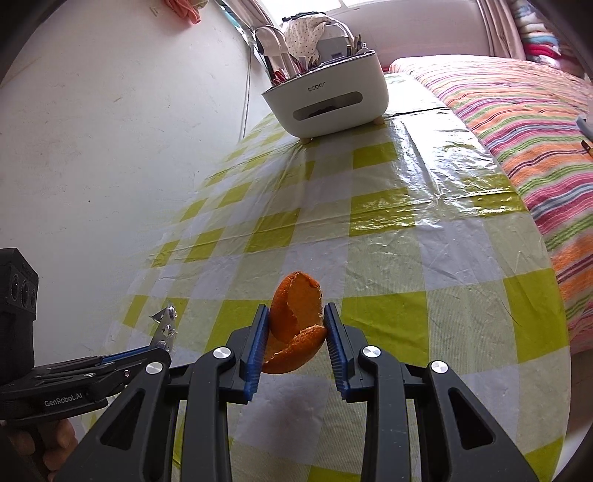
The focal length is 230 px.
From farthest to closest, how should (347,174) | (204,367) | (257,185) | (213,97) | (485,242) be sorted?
(213,97)
(257,185)
(347,174)
(485,242)
(204,367)

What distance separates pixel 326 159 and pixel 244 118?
0.93 m

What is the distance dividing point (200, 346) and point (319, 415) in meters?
0.12

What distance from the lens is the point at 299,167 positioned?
318 millimetres

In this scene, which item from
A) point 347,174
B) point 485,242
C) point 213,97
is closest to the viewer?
point 485,242

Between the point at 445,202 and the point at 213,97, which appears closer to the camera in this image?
the point at 445,202

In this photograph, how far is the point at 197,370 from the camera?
0.07 metres

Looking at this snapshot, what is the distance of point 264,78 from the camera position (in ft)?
3.79

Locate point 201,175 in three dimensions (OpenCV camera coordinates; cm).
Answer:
(-35.5, -28.6, 76.6)

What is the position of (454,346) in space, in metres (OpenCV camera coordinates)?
(0.087, 0.052, 0.096)

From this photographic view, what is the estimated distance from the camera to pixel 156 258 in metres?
0.35

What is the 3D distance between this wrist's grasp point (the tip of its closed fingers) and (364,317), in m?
0.04

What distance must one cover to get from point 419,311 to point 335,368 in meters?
0.07

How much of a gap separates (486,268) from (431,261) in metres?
0.04

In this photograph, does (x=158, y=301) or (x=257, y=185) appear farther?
(x=257, y=185)

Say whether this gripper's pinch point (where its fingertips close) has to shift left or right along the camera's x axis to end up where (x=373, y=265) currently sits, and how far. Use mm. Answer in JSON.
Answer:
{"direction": "right", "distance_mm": 54}

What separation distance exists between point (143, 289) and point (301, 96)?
1.286 ft

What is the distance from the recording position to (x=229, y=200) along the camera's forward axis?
1.164ft

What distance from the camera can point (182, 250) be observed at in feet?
1.04

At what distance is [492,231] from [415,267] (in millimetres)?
71

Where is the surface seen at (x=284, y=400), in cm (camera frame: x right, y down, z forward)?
(-0.8, 9.2, 12.0)

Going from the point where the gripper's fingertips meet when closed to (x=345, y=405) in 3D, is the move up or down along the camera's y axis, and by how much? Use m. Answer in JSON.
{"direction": "down", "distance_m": 0.048}

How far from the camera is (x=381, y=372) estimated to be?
0.07 meters

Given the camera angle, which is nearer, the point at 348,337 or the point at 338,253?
the point at 348,337

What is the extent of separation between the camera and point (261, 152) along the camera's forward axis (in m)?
0.46

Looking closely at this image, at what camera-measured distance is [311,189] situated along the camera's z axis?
0.26 metres

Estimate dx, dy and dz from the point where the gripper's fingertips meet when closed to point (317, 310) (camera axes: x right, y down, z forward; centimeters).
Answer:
(0.9, -0.8, -1.8)
